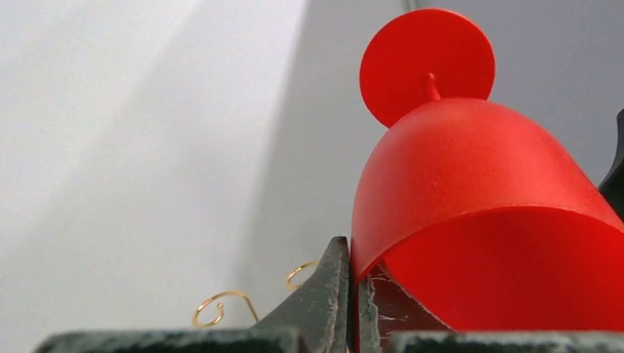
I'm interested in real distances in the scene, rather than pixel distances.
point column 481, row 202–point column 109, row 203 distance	65.9 cm.
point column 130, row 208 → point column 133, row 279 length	10.9 cm.
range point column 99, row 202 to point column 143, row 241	8.6 cm.
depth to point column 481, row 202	9.2 cm.
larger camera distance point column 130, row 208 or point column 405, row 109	Point column 130, row 208.
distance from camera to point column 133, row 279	69.3 cm.
